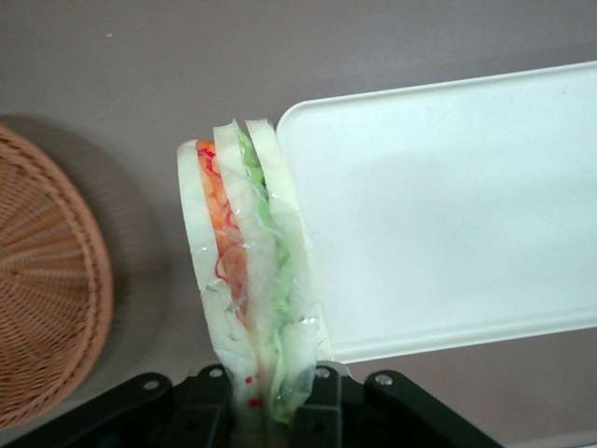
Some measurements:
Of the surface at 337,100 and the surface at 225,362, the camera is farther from the surface at 337,100.
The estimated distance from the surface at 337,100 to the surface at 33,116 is 0.29 metres.
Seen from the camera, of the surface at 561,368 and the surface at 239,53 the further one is the surface at 561,368.
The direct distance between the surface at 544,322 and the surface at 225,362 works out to 0.39 metres.
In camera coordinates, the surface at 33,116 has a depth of 0.34 metres.
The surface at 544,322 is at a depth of 0.39 metres.
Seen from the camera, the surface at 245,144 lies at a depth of 0.17 metres.
